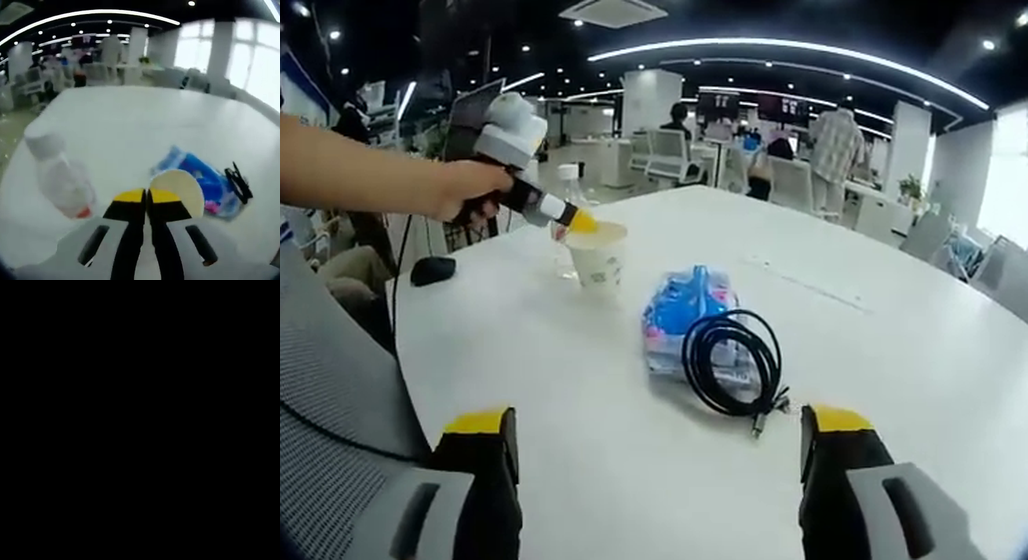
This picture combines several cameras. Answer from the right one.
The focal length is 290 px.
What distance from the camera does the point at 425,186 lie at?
0.670 feet

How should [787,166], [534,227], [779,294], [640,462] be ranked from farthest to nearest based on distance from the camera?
[787,166], [534,227], [779,294], [640,462]

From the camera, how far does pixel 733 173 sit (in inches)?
109.93

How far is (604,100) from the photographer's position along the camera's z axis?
5.207m

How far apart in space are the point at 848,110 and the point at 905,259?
2150 millimetres

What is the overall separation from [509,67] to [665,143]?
4.555 m

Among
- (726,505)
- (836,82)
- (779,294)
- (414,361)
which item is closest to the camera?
(726,505)

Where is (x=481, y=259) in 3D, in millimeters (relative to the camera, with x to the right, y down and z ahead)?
(-338, -42, 499)

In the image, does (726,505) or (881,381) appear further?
(881,381)

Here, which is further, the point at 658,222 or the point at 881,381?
the point at 658,222

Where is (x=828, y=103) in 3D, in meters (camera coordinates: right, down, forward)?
(3.568, -3.661, 4.350)

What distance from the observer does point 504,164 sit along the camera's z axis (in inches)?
9.78

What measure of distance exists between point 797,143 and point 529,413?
11.104 ft

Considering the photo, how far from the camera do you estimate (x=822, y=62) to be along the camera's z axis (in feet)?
10.878

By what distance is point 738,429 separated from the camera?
236mm

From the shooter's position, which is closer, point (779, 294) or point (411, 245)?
point (779, 294)

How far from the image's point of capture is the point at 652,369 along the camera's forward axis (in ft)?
0.940

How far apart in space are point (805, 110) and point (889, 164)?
2.876 m

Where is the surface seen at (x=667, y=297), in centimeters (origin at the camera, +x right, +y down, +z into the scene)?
(1.9, 2.4, 39.4)

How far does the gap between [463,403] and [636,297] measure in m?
0.276

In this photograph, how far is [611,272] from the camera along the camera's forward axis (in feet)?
1.326

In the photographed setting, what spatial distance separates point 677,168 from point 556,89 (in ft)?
14.172

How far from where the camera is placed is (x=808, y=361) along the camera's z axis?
12.47 inches
